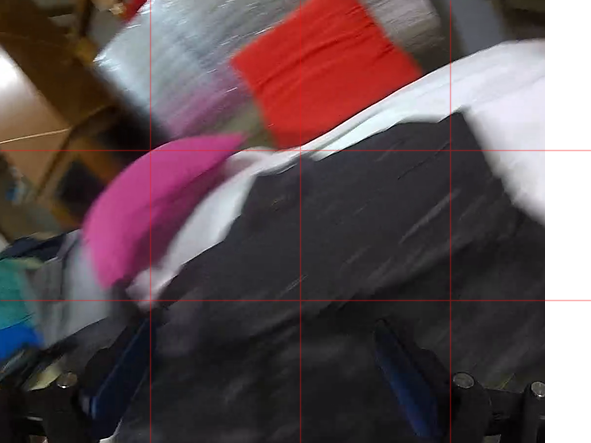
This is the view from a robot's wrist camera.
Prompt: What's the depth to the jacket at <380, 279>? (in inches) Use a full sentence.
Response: The range from the camera to the jacket at <380, 279> is 9.3 in.

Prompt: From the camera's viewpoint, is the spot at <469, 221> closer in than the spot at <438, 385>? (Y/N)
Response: N

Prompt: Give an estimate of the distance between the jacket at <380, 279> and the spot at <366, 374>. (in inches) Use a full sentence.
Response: The distance separating the jacket at <380, 279> and the spot at <366, 374> is roughly 3.2 in.

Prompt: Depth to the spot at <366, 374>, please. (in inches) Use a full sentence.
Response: Along the camera's viewing axis, the spot at <366, 374> is 7.2 in out.

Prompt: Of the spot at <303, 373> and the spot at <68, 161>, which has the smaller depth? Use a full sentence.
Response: For the spot at <303, 373> versus the spot at <68, 161>, closer to the camera is the spot at <303, 373>.

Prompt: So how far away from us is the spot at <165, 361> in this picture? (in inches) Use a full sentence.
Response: From the lens, the spot at <165, 361> is about 13.7 in away.

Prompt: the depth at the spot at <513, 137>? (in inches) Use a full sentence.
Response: From where the picture was taken, the spot at <513, 137> is about 9.7 in away.

